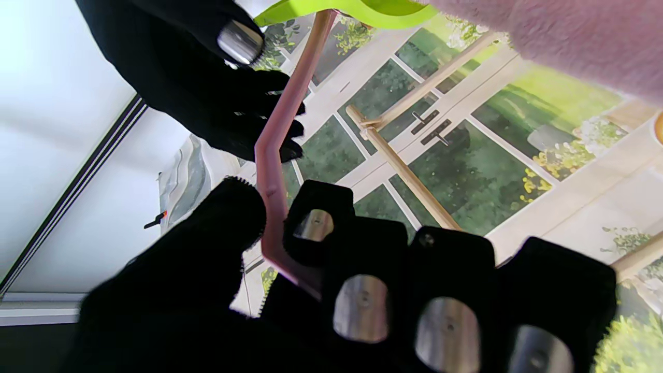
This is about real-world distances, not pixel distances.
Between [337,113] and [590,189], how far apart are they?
538 millimetres

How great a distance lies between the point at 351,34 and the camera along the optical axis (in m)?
0.820

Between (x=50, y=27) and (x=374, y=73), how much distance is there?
831 mm

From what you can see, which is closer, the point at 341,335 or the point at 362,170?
the point at 341,335

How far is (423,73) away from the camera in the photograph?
653mm

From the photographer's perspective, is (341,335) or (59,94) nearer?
(341,335)

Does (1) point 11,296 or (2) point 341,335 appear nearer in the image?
(2) point 341,335

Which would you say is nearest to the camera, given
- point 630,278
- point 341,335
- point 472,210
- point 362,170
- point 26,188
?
point 341,335

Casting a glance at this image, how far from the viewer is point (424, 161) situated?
1.845 ft

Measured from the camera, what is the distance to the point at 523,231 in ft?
1.406

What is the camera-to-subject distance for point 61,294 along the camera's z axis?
3.405 ft

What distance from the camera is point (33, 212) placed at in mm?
907

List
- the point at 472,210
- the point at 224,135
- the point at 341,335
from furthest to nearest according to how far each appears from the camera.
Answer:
1. the point at 472,210
2. the point at 224,135
3. the point at 341,335

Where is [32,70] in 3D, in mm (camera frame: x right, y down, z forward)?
(-803, -307, 723)

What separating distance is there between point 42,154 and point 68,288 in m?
0.560

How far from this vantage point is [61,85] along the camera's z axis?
2.559 ft

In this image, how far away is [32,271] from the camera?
97.4 cm

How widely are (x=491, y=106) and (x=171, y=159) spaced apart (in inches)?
42.19

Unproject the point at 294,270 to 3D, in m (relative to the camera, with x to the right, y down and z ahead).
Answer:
(-0.012, 0.023, 0.077)

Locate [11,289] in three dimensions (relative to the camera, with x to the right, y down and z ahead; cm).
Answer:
(-113.7, 35.4, 95.9)

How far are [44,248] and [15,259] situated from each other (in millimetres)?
89

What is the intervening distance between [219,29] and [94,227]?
126.1cm

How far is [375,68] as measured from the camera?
28.70 inches
